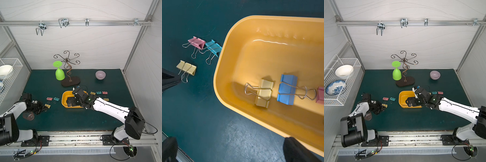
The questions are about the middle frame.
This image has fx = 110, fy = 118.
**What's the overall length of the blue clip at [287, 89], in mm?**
about 53 millimetres

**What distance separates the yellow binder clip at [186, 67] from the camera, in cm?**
about 33.6 centimetres

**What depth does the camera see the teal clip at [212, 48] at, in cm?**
about 32.4 centimetres

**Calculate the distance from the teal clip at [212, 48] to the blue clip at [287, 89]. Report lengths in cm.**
about 21.8 centimetres

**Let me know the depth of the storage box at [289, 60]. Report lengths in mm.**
about 231 millimetres

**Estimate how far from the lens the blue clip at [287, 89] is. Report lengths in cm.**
about 21.4 centimetres

